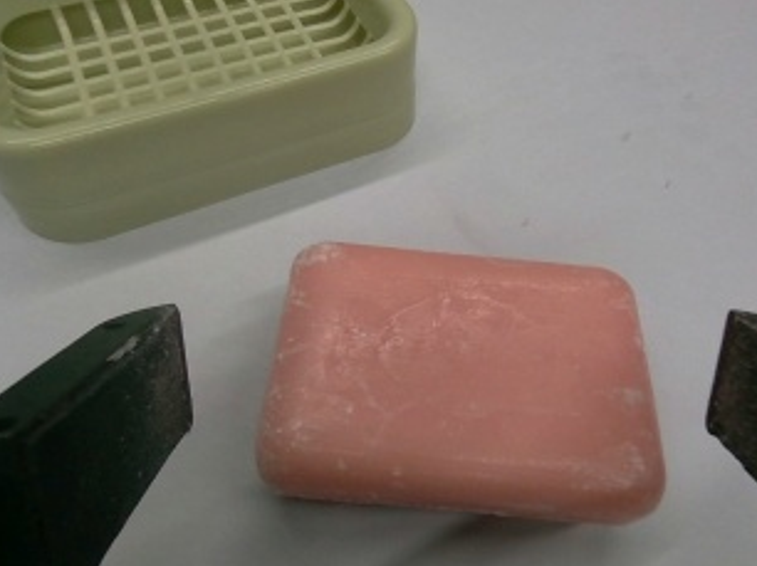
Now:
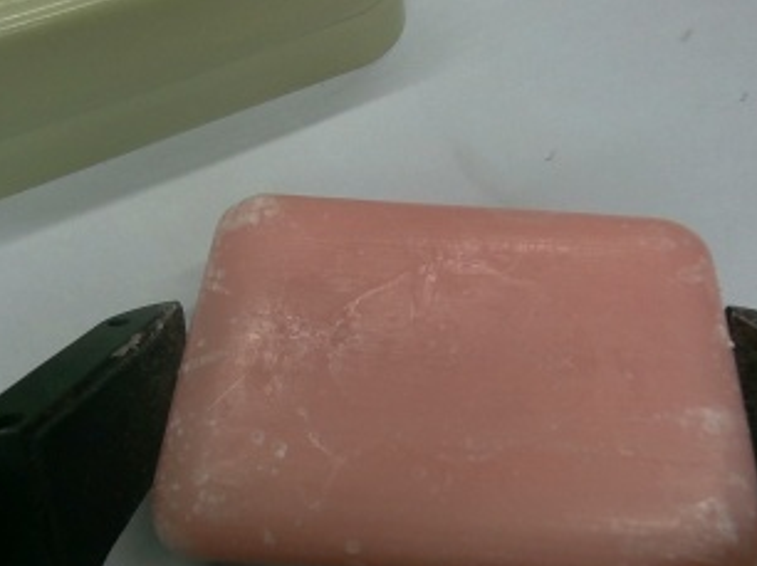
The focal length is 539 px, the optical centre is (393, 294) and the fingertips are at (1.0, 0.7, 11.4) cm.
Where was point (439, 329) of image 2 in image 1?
[452, 334]
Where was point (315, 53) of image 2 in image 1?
[349, 139]
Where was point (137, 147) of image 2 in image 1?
[208, 203]
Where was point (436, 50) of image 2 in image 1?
[438, 140]
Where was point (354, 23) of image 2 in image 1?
[379, 120]
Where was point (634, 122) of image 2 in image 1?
[586, 199]
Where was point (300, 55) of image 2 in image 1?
[338, 141]
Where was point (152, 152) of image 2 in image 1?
[220, 207]
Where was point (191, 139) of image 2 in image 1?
[251, 199]
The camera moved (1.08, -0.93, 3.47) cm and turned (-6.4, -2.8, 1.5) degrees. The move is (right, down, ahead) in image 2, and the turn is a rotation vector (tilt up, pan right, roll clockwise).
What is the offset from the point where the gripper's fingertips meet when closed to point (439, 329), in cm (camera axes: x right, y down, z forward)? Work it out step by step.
In image 1: (452, 334)
Lens distortion: small
With the camera's turn undone = (452, 334) rotated by (6.4, 2.8, -1.5) degrees = (479, 272)
Shift in y = 272 - 329 = -57 px
Pixels from centre = 272 - 294 = -22 px
Depth = (focal length · move down - pixels from centre · move ahead) / shift = (539 · (-0.93) - (-22) · 3.47) / (-57) = (-501.27 - (-76.34)) / (-57) = -424.93 / (-57) = 7.5 cm
Right of the camera = (x - centre x) · depth / focal length = (439 - 393) · 7.5 / 539 = 0.6 cm
Down from the camera = (y - centre y) · depth / focal length = (329 - 294) · 7.5 / 539 = 0.5 cm
From the fingertips = (right, down, depth) - fingertips = (0.6, 0.5, 7.5) - (1.0, 0.7, 11.4) = (-0.4, -0.2, -3.9) cm
Would closing now pinch that exact spot? maybe
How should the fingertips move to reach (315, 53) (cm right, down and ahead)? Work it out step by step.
In image 1: (349, 139)
Lens distortion: small
With the camera's turn undone = (349, 139) rotated by (6.4, 2.8, -1.5) degrees = (369, 73)
Shift in x = 369 - 315 = 54 px
Pixels from centre = 369 - 393 = -24 px
Depth = (focal length · move right - pixels from centre · move ahead) / shift = (539 · 1.08 - (-24) · 3.47) / 54 = (582.12 - (-83.28)) / 54 = 665.4 / 54 = 12.3 cm
Right of the camera = (x - centre x) · depth / focal length = (315 - 393) · 12.3 / 539 = -1.8 cm
Down from the camera = (y - centre y) · depth / focal length = (53 - 294) · 12.3 / 539 = -5.5 cm
From the fingertips = (right, down, depth) - fingertips = (-1.8, -5.5, 12.3) - (1.0, 0.7, 11.4) = (-2.8, -6.2, 0.9) cm
Would closing now pinch that exact spot? no
